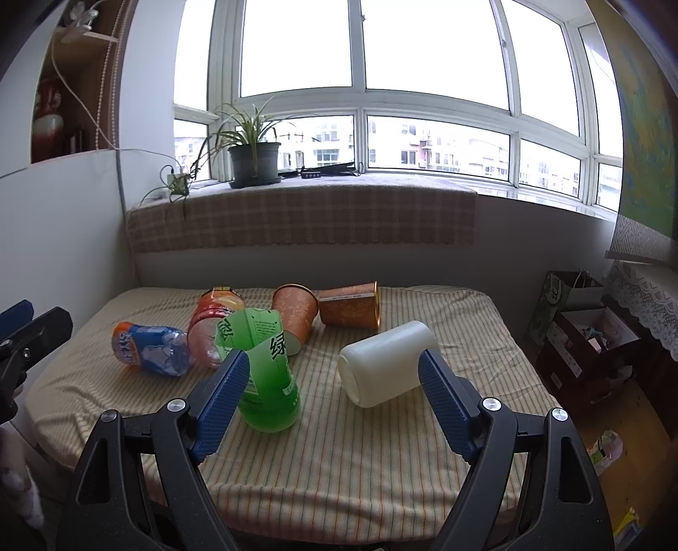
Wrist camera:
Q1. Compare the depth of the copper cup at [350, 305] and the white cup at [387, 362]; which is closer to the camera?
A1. The white cup is closest.

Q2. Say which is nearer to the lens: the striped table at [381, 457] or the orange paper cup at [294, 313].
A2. The closer one is the striped table.

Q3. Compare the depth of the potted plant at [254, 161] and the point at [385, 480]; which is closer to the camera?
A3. The point at [385, 480], by the look of it.

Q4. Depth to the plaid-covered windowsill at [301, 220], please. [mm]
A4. 561 millimeters or so.

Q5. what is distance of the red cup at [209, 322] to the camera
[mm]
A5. Its depth is about 282 millimeters.

